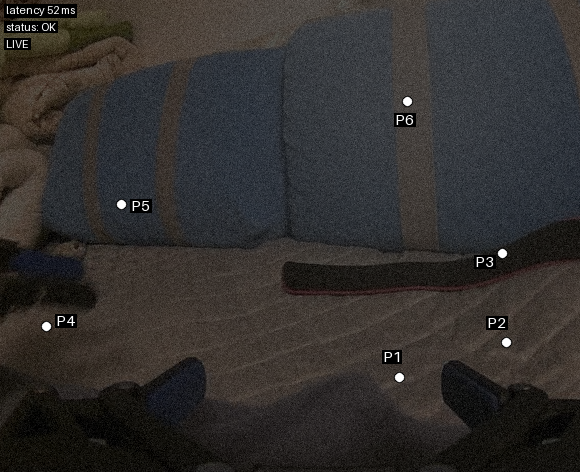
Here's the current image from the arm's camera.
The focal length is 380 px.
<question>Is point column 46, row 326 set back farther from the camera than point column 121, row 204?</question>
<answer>no</answer>
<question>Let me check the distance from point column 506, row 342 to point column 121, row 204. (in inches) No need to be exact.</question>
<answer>25 inches</answer>
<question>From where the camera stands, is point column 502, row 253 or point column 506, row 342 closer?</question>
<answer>point column 506, row 342</answer>
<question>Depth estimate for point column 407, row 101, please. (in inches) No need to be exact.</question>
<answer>16 inches</answer>
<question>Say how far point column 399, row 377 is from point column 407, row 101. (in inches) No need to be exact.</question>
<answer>12 inches</answer>
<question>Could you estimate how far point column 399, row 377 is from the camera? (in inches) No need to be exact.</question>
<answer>10 inches</answer>
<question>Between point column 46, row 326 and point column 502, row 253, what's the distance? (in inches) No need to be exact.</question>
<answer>24 inches</answer>
